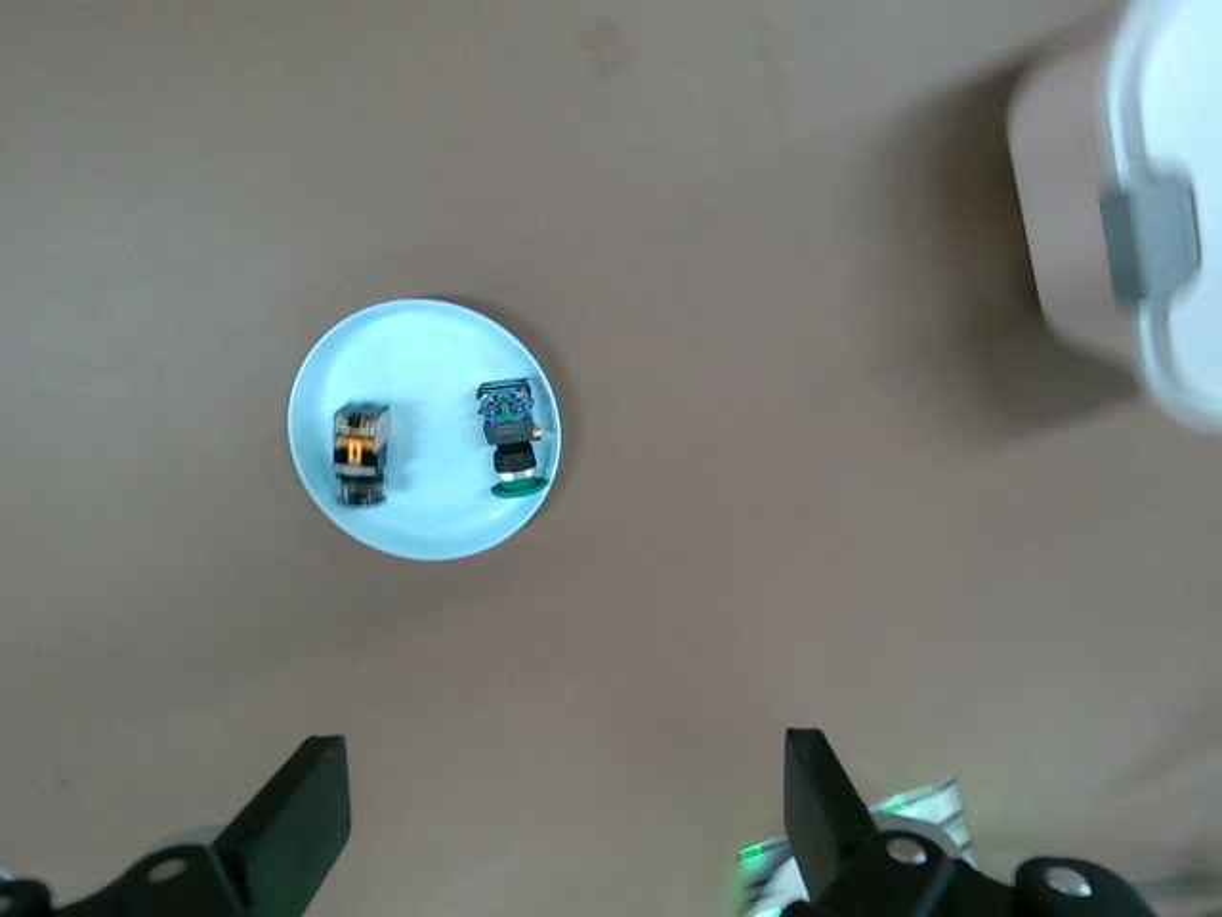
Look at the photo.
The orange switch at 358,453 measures three centimetres across.
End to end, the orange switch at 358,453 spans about seven centimetres.
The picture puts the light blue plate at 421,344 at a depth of fifty centimetres.
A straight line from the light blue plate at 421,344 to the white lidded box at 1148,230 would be forty-two centimetres long.
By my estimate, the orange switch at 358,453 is forty-nine centimetres from the camera.
